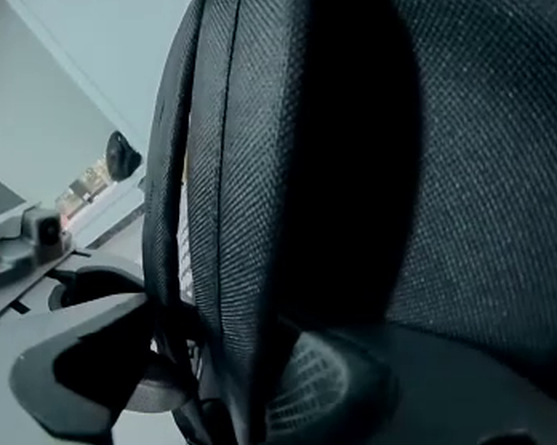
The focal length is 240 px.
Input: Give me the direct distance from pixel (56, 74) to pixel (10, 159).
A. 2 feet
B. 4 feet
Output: B
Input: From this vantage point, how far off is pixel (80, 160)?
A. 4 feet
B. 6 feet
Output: B
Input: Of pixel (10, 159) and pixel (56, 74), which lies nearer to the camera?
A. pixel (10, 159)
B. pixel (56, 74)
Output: B
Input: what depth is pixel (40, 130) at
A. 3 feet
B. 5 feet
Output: B
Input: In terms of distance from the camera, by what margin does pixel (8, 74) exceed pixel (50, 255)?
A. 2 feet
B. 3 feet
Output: B
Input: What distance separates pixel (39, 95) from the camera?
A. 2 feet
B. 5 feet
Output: B
